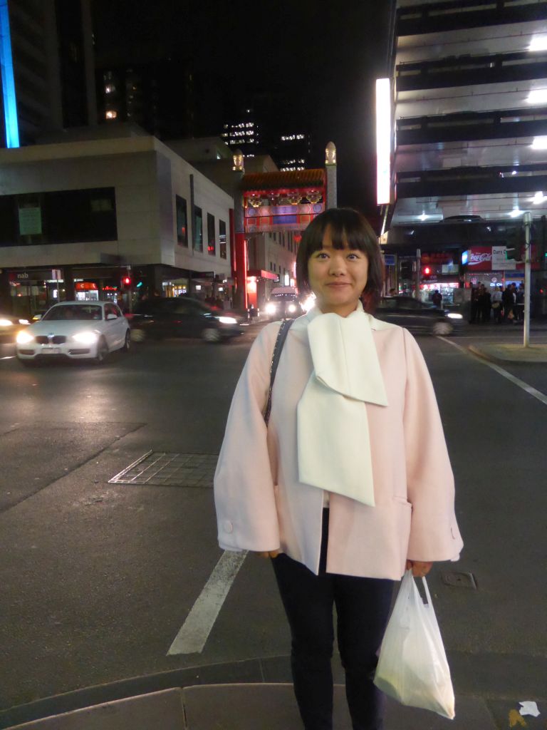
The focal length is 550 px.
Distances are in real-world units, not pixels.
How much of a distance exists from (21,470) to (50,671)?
136 inches

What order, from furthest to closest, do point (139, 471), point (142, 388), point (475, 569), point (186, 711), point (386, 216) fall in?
point (386, 216) → point (142, 388) → point (139, 471) → point (475, 569) → point (186, 711)

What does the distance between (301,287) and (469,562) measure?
2609 mm

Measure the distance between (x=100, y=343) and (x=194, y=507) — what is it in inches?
393

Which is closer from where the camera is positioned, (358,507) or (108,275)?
(358,507)

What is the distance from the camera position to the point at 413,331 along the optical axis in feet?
72.7

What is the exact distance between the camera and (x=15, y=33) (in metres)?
60.4

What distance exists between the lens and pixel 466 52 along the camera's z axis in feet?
78.7

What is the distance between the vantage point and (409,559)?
178 centimetres

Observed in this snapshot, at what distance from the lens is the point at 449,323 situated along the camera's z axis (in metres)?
21.0

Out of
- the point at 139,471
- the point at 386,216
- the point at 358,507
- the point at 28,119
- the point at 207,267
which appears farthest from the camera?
the point at 28,119

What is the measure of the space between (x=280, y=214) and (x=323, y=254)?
38.0 metres

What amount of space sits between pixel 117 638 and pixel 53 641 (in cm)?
33

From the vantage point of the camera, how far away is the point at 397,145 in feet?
83.8

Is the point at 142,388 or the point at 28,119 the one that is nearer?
the point at 142,388

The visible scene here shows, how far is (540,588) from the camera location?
3293mm

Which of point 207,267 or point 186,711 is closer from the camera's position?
point 186,711

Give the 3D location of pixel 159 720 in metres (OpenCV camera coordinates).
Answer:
(-0.46, 1.44, 2.21)

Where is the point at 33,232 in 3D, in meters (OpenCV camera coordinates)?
(-14.76, -8.18, 33.72)

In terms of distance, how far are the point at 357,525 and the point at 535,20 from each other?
2568cm

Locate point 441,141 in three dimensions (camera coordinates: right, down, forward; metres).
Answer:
(7.59, -10.11, 24.78)

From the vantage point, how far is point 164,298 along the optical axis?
20250 mm

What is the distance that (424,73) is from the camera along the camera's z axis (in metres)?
23.8
